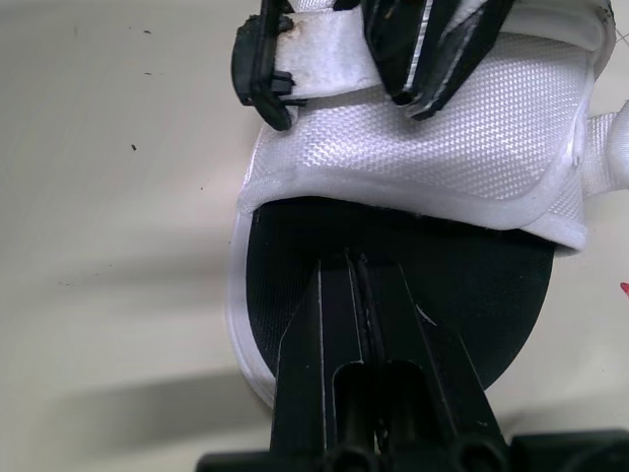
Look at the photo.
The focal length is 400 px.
Q1. What's the camera depth reading for the spot at pixel 498,313?
A1. 4.4 inches

Q2. What's the camera depth reading for the spot at pixel 128,353?
A2. 3.8 inches

Q3. What's the camera depth reading for the spot at pixel 316,103?
A3. 3.6 inches

Q4. What's the camera depth reading for the spot at pixel 485,357?
A4. 4.3 inches

